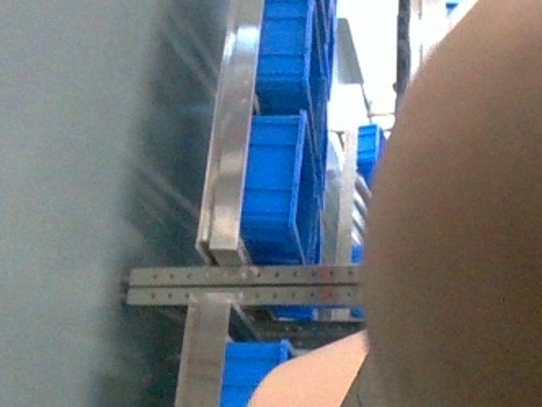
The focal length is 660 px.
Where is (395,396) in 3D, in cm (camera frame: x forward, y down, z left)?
(5.7, 1.7, -1.1)

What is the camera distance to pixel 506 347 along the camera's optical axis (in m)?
0.047

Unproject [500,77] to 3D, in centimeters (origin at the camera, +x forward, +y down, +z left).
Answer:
(5.0, -1.0, -1.8)

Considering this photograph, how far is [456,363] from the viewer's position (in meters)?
0.050

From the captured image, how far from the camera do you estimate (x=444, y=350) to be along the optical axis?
0.051 meters

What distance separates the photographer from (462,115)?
5.2cm

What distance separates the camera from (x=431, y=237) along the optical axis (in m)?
0.052

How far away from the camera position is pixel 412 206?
0.054 m

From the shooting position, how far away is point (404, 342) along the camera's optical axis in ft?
0.180

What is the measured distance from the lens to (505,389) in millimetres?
47

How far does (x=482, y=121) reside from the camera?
5.0 centimetres
